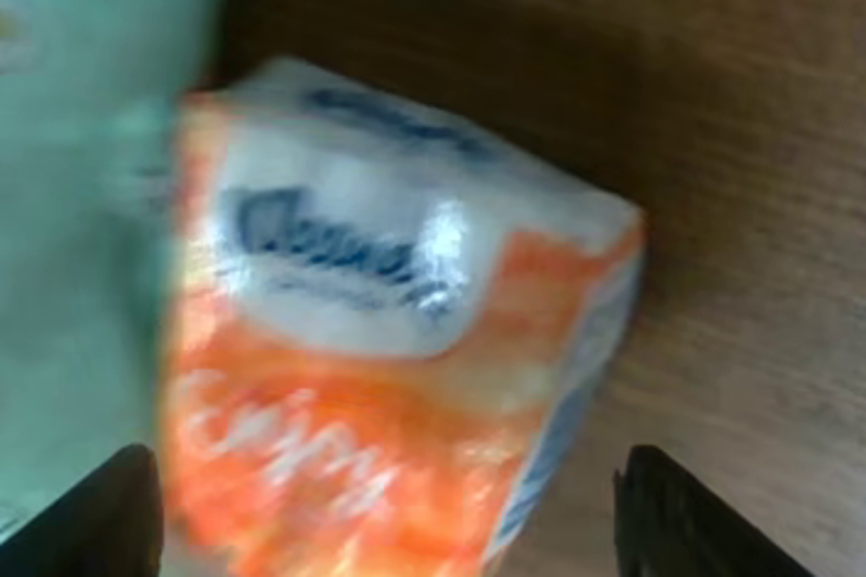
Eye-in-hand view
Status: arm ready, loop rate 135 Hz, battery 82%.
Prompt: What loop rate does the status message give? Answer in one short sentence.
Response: The loop rate is 135 Hz.

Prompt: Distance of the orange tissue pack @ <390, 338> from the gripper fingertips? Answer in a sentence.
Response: The fingertips are 2.0 cm from the orange tissue pack @ <390, 338>.

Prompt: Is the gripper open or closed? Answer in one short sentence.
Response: The gripper is open.

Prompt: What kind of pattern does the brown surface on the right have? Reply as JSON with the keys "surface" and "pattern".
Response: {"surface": "brown surface", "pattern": "wood grain"}

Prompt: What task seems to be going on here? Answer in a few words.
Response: Picking up a small packet

